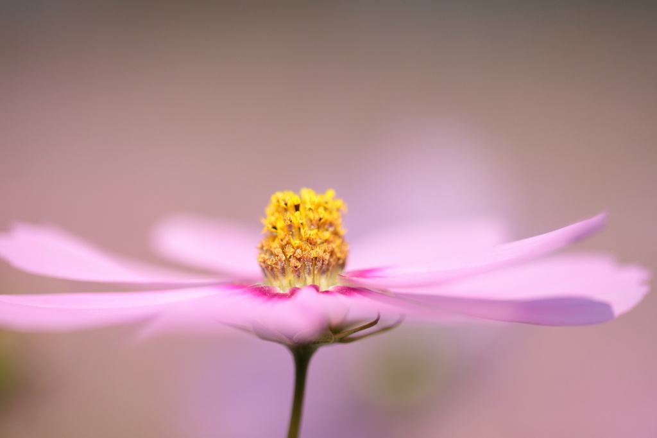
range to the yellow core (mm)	97
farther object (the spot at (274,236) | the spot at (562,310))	spot at (274,236)
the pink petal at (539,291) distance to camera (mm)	87
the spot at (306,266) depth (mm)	95
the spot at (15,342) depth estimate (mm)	100
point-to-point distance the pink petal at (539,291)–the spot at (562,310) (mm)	11
